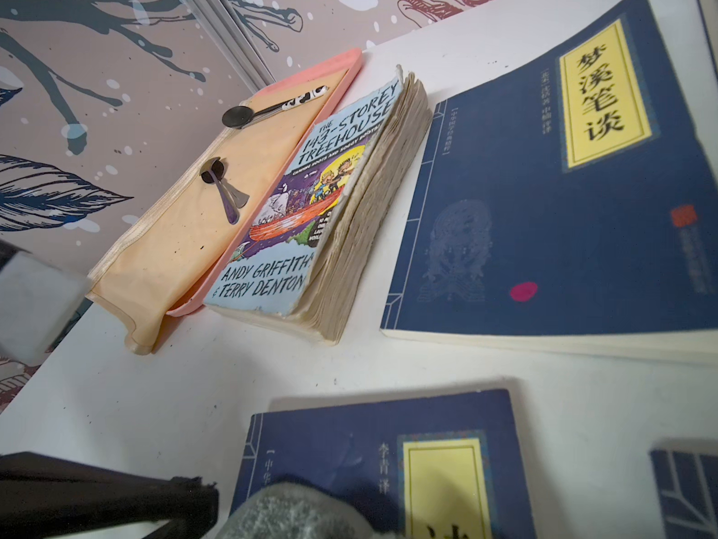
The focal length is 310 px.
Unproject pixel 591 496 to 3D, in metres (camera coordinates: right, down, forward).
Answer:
(0.059, 0.054, 0.077)

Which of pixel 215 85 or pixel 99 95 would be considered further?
pixel 215 85

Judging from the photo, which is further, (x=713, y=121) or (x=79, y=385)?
(x=79, y=385)

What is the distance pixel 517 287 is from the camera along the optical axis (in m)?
0.105

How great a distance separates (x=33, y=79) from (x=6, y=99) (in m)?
0.040

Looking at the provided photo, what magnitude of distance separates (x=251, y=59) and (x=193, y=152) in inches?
7.34

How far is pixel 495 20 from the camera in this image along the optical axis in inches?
10.38

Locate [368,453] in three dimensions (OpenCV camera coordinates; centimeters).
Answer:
(0.3, 5.7, 10.2)

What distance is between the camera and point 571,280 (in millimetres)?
96

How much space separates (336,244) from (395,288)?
3.4 centimetres

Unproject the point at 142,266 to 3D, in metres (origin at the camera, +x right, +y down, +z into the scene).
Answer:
(-0.192, -0.002, 0.274)

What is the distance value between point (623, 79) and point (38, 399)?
47.8cm

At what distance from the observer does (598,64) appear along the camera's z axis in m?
0.137

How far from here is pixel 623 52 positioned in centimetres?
13.1

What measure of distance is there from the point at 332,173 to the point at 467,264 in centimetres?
10.3

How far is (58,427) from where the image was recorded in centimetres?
24.7

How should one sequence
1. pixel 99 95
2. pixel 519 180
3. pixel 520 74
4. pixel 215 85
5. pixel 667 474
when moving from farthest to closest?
pixel 215 85 > pixel 99 95 > pixel 520 74 > pixel 519 180 > pixel 667 474

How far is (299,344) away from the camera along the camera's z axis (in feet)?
0.518

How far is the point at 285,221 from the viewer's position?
18.9 centimetres

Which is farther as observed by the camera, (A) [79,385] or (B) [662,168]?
(A) [79,385]

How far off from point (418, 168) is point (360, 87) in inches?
8.52

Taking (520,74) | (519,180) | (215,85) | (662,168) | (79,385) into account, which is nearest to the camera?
(662,168)

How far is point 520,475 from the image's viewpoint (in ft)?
0.258
